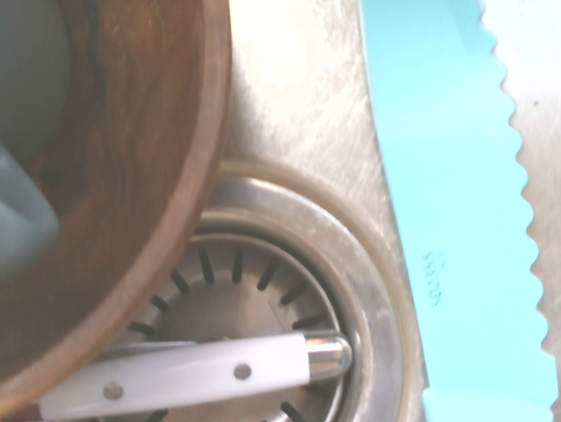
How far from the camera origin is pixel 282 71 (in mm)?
187

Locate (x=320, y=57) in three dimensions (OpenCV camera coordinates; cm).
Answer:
(1.2, -4.5, 18.7)

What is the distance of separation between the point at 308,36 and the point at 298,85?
15mm

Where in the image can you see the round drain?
(233, 298)

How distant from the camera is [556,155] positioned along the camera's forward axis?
186 millimetres

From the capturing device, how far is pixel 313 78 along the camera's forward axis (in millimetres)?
186

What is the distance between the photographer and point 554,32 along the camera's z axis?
0.623 feet

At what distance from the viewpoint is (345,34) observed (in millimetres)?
188

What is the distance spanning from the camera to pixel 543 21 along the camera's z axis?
190 millimetres

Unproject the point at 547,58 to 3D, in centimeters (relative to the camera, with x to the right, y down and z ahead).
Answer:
(8.0, -4.6, 18.9)

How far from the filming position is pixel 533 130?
186 millimetres

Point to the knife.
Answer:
(458,234)

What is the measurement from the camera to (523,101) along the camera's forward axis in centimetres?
18.7
